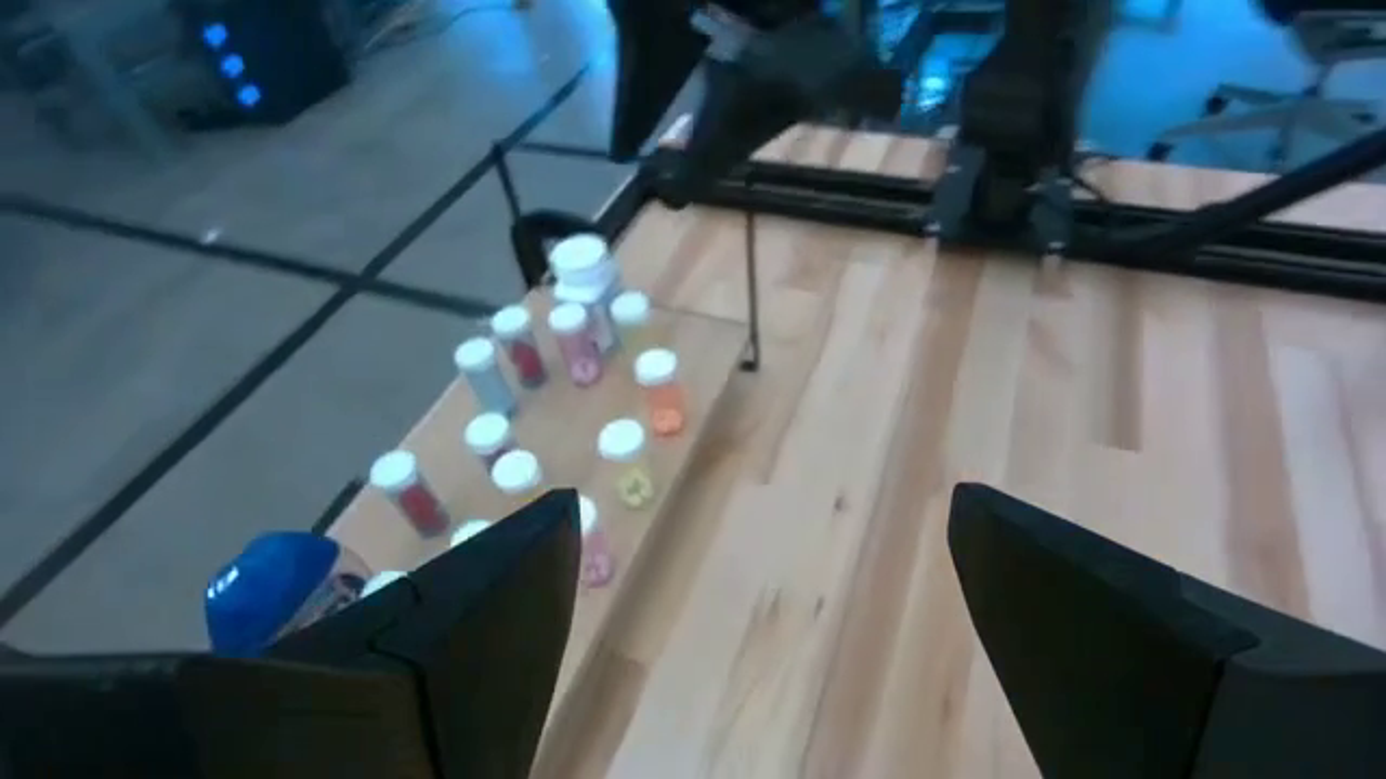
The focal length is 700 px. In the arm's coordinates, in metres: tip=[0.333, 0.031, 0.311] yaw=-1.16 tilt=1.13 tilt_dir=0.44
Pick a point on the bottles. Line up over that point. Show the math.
Bottles: at (579, 351)
Spot straight below the gripper: below the image
Error right in the image ≈ -0.115 m
Error up in the image ≈ 0.316 m
Image right, in the arm's axes = (cos(yaw), sin(yaw)) = (cos(-1.16), sin(-1.16)) = (0.399, -0.917)
Image up, in the arm's axes = (-sin(yaw), cos(yaw)) = (0.917, 0.399)
Move = error right × image right + error up × image up = -0.115 × (0.399, -0.917) + 0.316 × (0.917, 0.399) = (0.244, 0.232) m
Goal = tip + move = (0.333, 0.031) + (0.244, 0.232) = (0.577, 0.263) m
Distance to move = √(0.244² + 0.232²) = 0.337 m
Lined up to begin with (within 0.02 m)? 0.337 ≥ 0.02, so no
